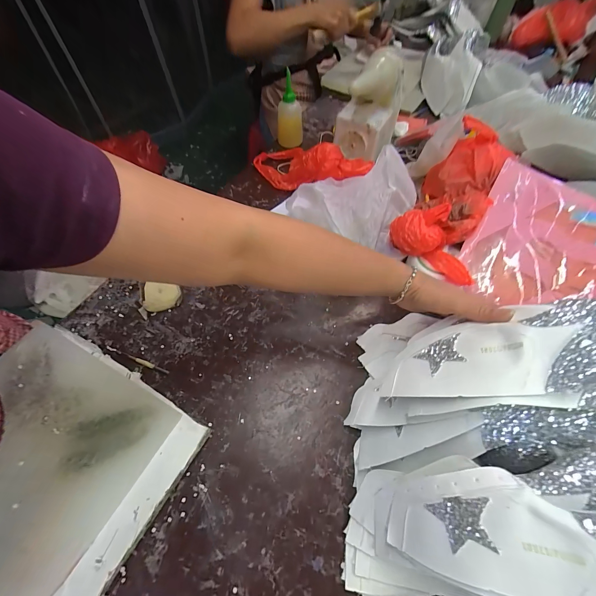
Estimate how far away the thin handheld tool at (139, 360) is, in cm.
42.8
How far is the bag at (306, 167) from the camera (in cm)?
62.2
